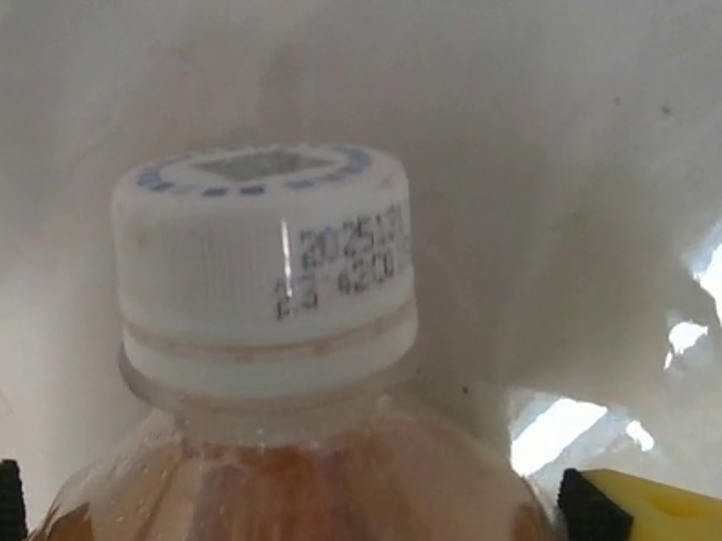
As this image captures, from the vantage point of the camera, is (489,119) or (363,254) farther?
(489,119)

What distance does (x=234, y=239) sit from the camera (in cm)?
7.2

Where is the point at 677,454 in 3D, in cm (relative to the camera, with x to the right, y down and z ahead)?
(4.7, 2.7, 11.4)

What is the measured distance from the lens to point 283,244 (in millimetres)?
72

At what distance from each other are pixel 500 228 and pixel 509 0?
0.03m

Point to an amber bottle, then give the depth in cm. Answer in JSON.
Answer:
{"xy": [267, 536], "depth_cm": 7.2}

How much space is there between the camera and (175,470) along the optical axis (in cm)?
7.6

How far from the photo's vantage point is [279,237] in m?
0.07

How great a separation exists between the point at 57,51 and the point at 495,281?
0.07 metres

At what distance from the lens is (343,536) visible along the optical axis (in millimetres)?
73

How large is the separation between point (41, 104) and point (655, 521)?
0.316ft

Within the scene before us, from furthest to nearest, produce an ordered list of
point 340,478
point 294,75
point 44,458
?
point 44,458 → point 294,75 → point 340,478

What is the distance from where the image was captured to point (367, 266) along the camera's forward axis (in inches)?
3.04

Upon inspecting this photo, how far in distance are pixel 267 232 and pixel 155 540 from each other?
0.03m

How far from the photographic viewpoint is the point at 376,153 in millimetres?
97

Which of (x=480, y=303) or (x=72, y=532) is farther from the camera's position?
(x=480, y=303)

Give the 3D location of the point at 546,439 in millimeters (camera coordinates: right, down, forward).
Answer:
(28, 26, 115)

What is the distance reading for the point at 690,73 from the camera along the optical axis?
3.70 inches
